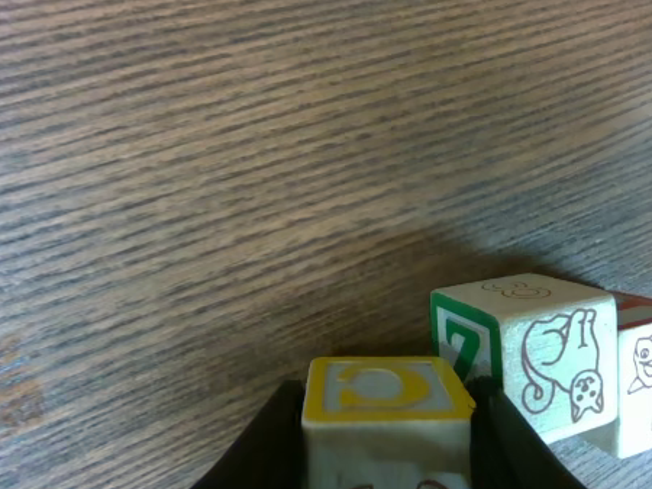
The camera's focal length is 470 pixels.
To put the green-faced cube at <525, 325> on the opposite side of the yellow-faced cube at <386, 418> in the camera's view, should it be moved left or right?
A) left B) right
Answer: A
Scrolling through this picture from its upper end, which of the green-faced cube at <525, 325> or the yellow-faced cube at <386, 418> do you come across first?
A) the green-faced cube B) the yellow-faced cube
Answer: A
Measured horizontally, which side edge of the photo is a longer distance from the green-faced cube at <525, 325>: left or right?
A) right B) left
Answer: B
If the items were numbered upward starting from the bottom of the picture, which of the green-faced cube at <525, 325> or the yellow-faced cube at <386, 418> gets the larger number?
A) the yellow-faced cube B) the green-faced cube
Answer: B
